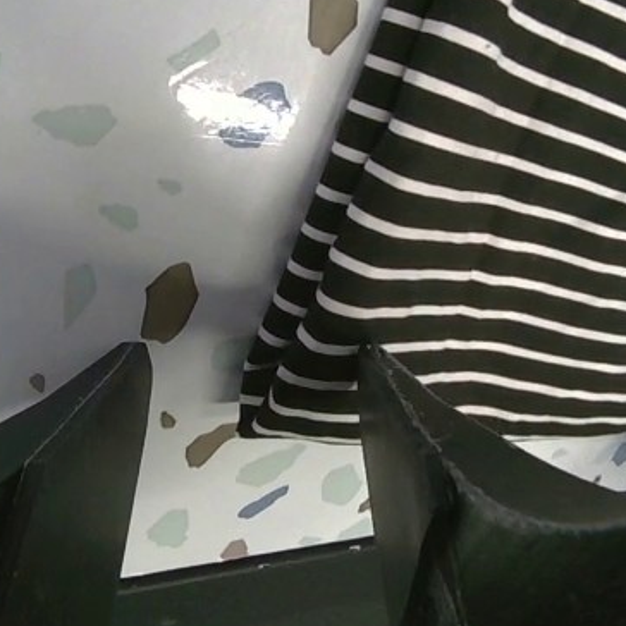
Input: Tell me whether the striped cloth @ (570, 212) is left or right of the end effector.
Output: right
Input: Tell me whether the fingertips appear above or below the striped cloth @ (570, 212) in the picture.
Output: below
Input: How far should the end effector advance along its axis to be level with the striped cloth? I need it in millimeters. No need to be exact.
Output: 40
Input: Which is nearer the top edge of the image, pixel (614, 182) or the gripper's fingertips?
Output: pixel (614, 182)
